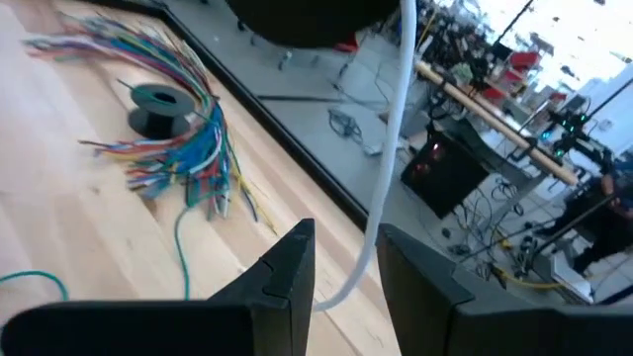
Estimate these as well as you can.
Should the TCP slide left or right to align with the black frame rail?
right

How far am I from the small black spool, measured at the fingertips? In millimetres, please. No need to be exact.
318 millimeters

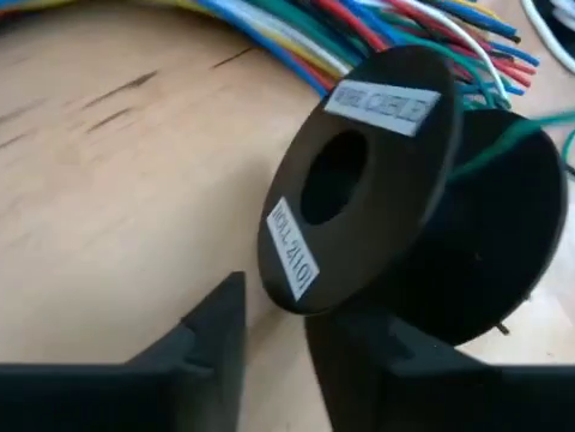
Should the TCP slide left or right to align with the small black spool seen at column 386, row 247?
right

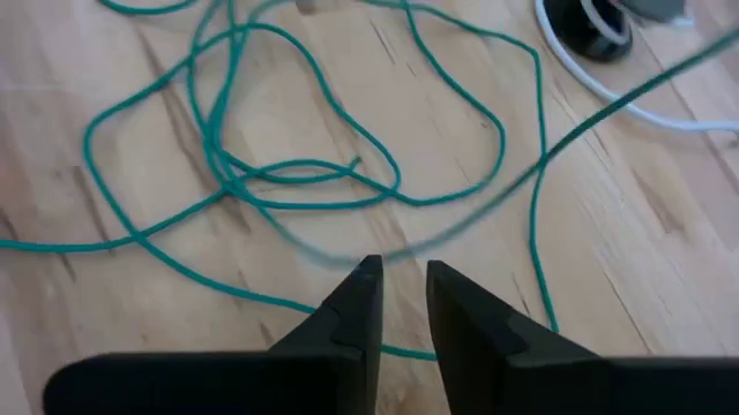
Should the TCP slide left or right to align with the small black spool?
right

